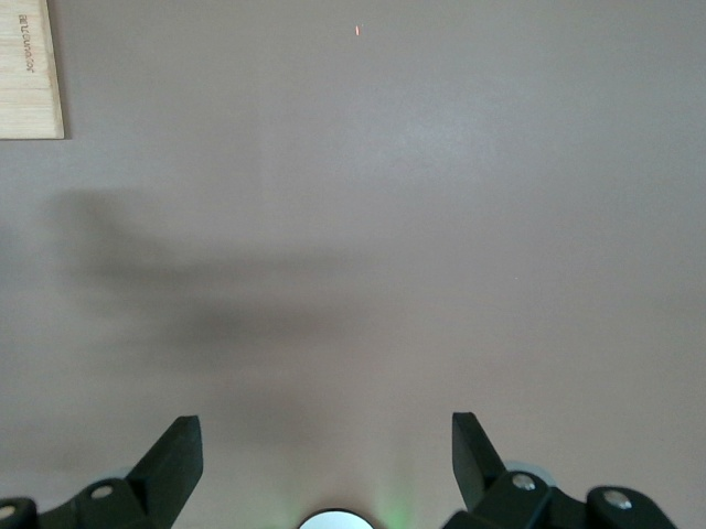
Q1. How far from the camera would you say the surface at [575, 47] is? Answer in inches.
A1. I'd say 22.4 in.

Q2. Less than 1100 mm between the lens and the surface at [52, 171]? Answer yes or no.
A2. yes

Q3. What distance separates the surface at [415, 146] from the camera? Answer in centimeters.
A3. The surface at [415, 146] sits about 59.7 cm away.

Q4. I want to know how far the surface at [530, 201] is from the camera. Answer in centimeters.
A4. 60.8 cm from the camera.

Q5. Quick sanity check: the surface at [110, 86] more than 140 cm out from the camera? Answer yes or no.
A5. no

